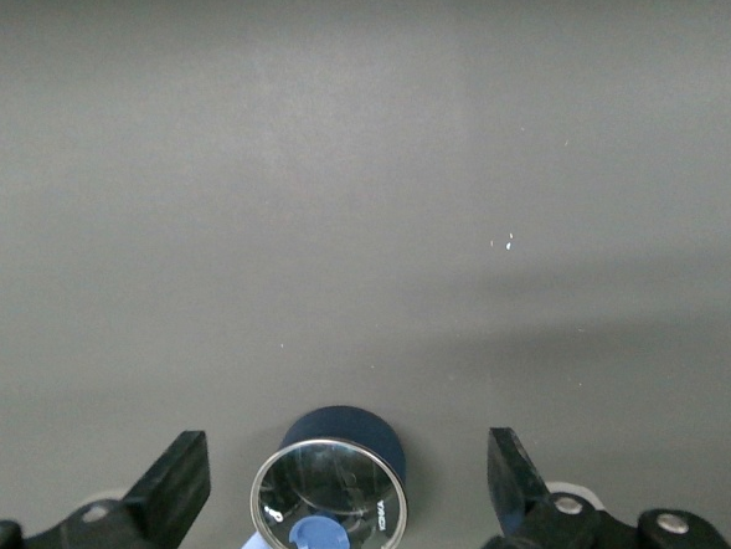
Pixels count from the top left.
Is the spot at (602, 373) less than 100 centimetres from the camera?
Yes
what is distance between the spot at (588, 245) and the spot at (387, 399)
28.6 centimetres
how much behind the spot at (588, 245) is the spot at (163, 333)
8.1 centimetres
